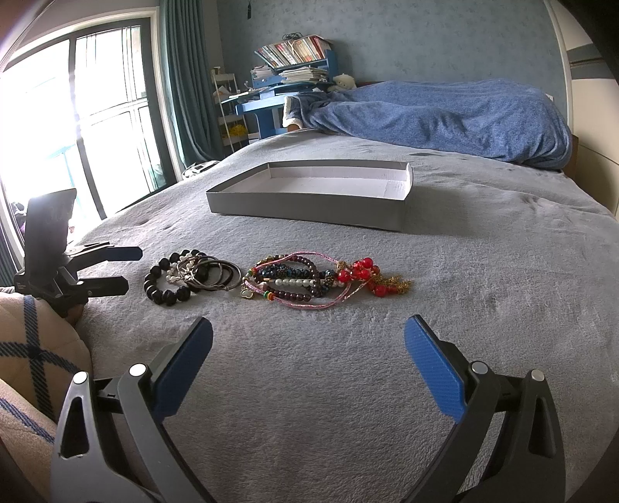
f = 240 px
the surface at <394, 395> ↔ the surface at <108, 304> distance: 28.0 cm
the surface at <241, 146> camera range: 222.3 cm
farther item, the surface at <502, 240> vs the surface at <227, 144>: the surface at <227, 144>
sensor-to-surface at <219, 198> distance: 33.5 cm
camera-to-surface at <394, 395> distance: 10.5 cm
